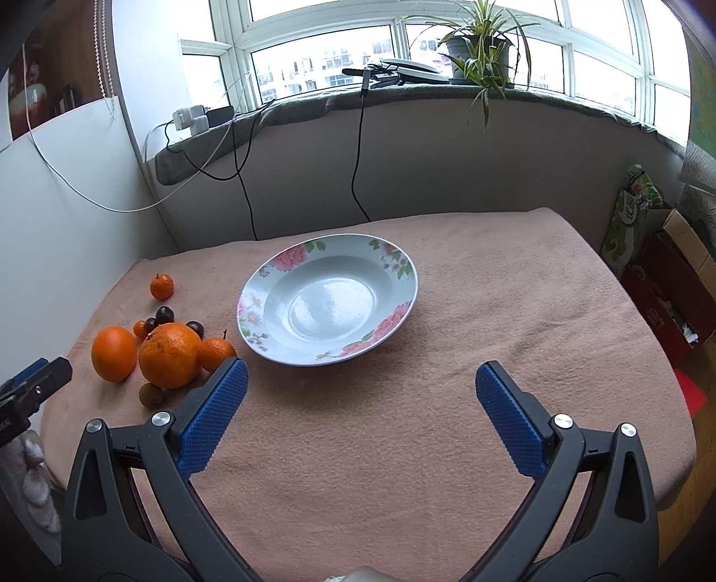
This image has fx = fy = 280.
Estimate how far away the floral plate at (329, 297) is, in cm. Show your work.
True span ≈ 17.3 cm
Edge pixels: (238, 323), (416, 276)
Span in pixels = √((416 - 238)² + (323 - 276)²) = 184 px
Depth = focal length · true span / span in pixels = 280 · 17.3 / 184 = 26.3 cm
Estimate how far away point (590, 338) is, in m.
0.188
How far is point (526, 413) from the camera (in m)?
0.067
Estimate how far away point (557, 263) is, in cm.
27.4
